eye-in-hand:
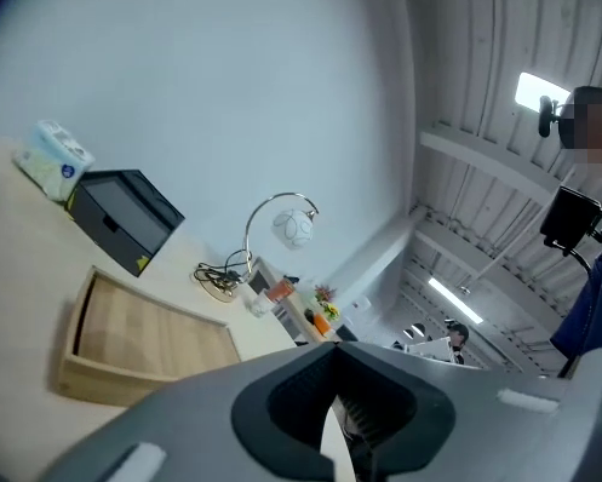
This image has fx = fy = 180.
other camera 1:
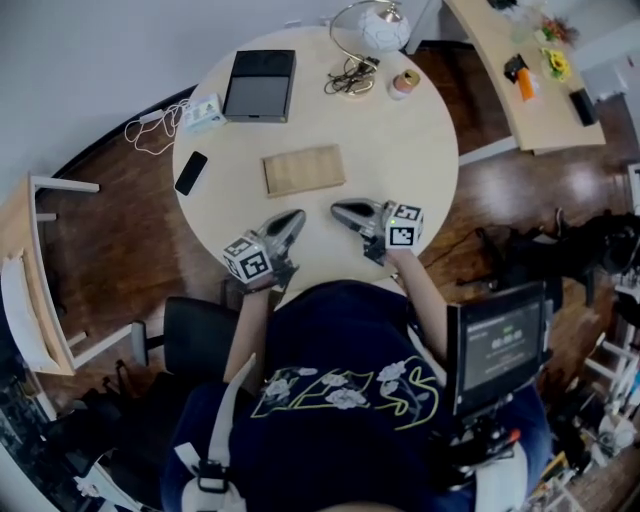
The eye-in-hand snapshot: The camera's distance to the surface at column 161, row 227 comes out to forty-three centimetres.
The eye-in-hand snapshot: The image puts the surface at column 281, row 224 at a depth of fifty-nine centimetres.
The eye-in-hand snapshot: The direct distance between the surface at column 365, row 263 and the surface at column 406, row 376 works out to two hundred seventy-eight centimetres.
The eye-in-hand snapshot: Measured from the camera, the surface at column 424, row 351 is nineteen centimetres away.
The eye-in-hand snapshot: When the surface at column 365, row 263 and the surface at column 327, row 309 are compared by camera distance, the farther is the surface at column 365, row 263.
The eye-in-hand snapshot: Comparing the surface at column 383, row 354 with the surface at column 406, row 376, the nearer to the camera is the surface at column 406, row 376.
